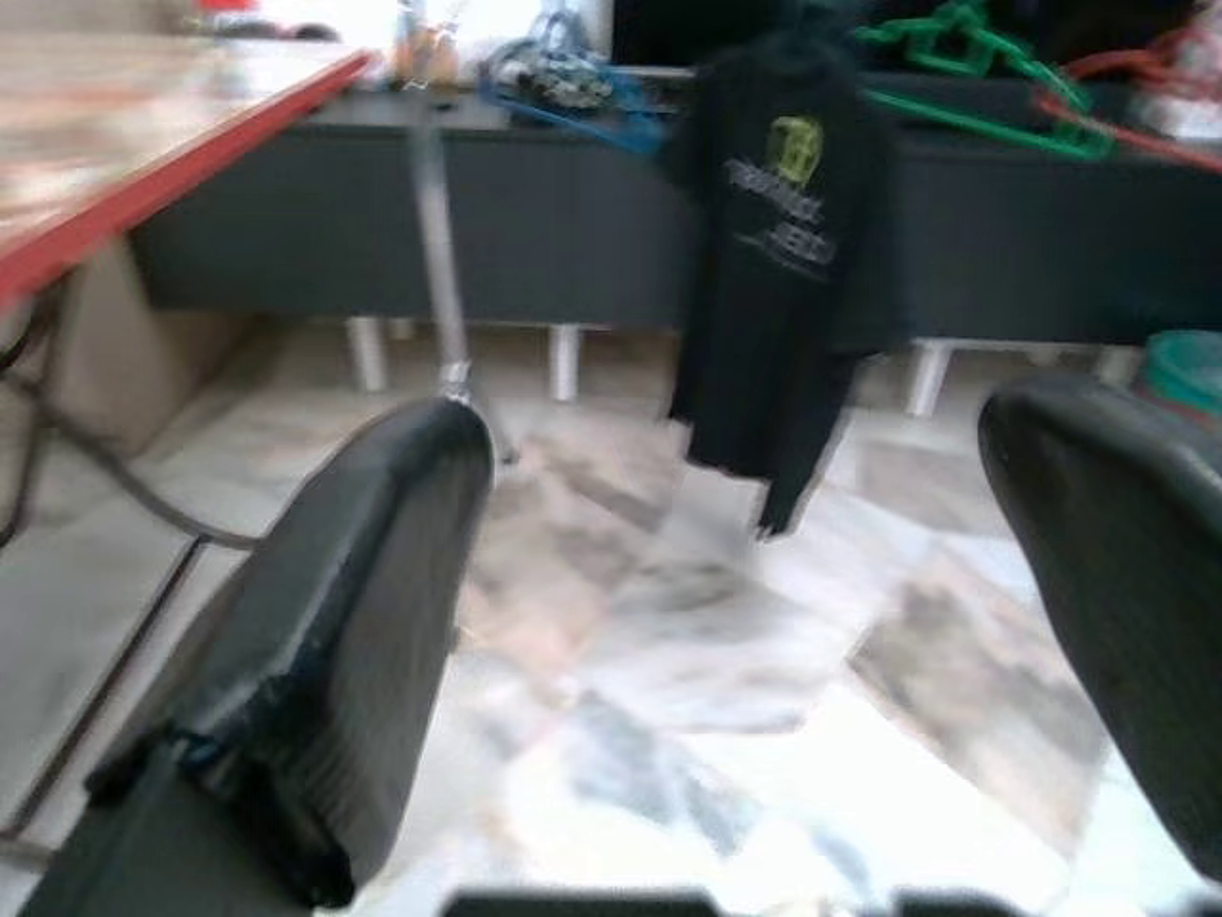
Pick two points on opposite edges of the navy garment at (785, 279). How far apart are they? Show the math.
Real span: about 58.1 cm
Edge pixels: (778, 37), (793, 516)
Span in pixels = sqrt((793 - 778)^2 + (516 - 37)^2) = 479 px
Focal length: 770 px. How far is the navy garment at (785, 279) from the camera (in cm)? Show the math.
Distance = focal length * real span / span in pixels = 770 * 58.1 / 479 = 93.4 cm
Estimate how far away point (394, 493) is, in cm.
7.4
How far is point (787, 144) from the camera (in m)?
0.854
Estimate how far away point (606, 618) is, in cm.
111.1
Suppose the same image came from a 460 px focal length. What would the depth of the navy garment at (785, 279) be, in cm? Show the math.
Distance = focal length * real span / span in pixels = 460 * 58.1 / 479 = 55.8 cm
